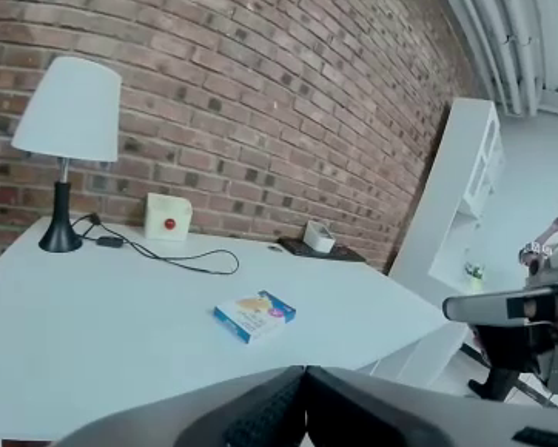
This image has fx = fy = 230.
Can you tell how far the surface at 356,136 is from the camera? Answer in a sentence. The surface at 356,136 sits 99.6cm from the camera.
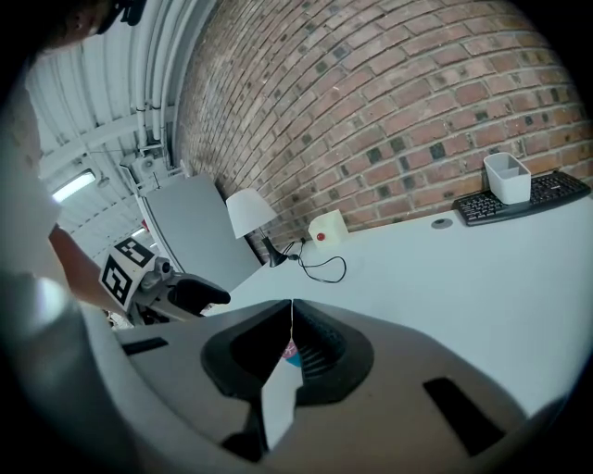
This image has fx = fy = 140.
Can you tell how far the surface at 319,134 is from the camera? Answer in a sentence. The surface at 319,134 sits 43.7cm from the camera.
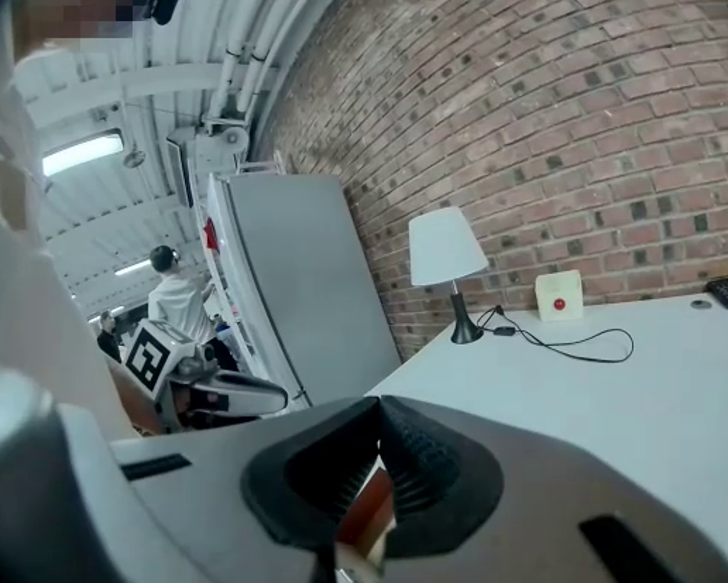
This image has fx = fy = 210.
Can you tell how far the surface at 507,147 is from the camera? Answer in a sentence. The surface at 507,147 sits 46.1cm from the camera.
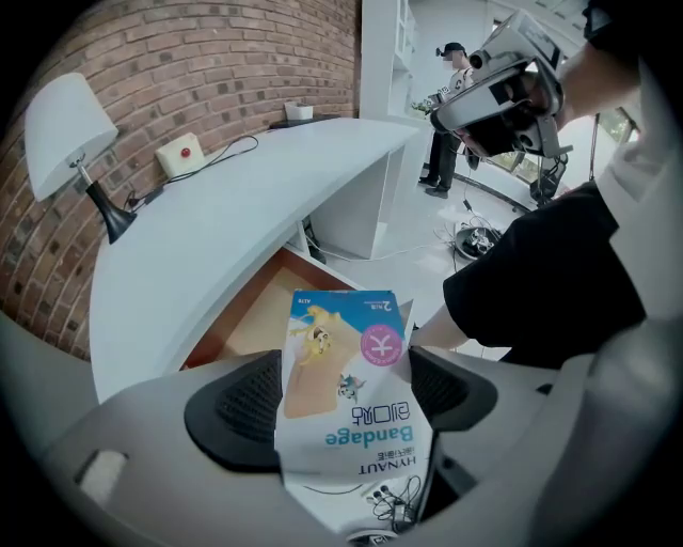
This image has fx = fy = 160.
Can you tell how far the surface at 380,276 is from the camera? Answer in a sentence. The surface at 380,276 sits 99.5cm from the camera.
